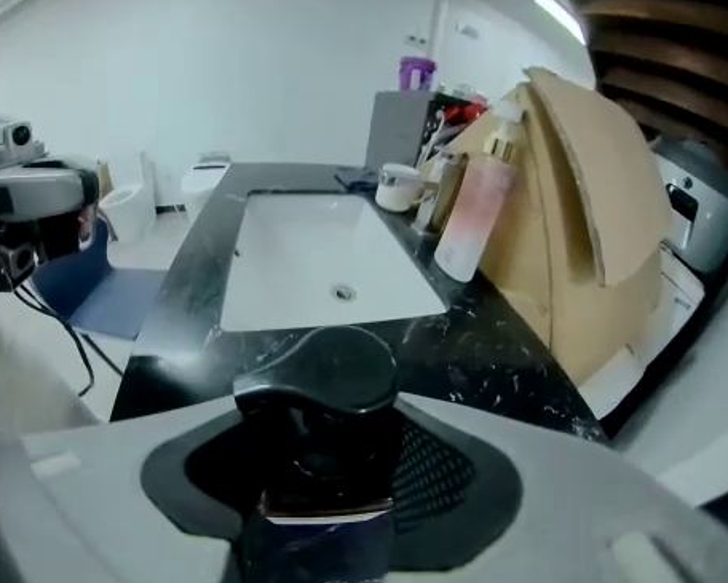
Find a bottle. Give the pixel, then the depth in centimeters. (474, 216), 32.3 cm
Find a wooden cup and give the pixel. I don't see any wooden cup in this image.
